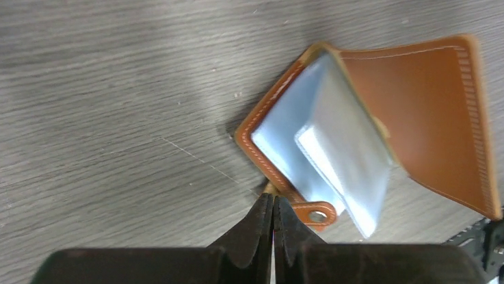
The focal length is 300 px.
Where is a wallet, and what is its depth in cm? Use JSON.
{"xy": [364, 111], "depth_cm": 18.1}
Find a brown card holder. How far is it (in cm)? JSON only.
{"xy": [414, 81], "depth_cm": 12.8}
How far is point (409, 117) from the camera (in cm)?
14.8
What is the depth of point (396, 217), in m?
0.251
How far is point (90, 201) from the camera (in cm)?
14.0
